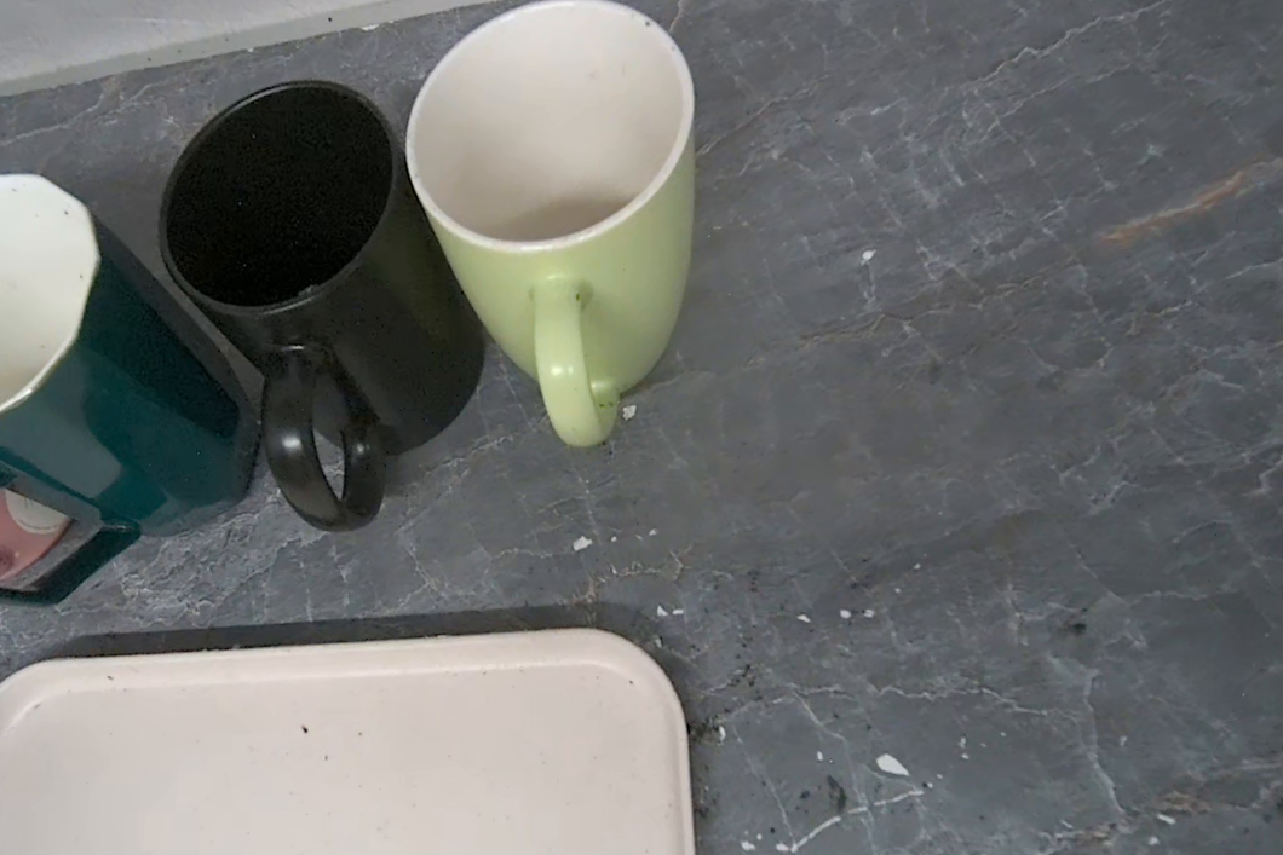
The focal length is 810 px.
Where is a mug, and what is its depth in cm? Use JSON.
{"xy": [550, 121], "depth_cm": 25.6}
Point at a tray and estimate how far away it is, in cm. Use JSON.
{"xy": [413, 816], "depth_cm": 27.6}
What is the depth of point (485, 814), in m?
0.271
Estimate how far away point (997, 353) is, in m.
0.291
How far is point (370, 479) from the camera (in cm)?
29.0
